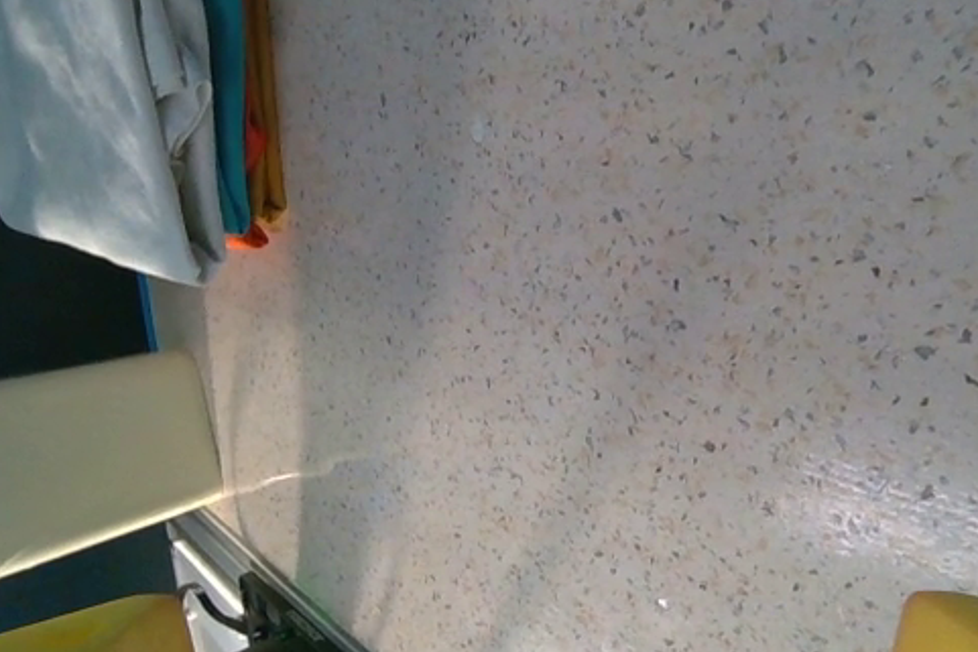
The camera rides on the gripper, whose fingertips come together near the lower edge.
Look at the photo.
Question: Give the distance from the end effector fingertips to the teal t-shirt near (212, 7).
Answer: 35 centimetres

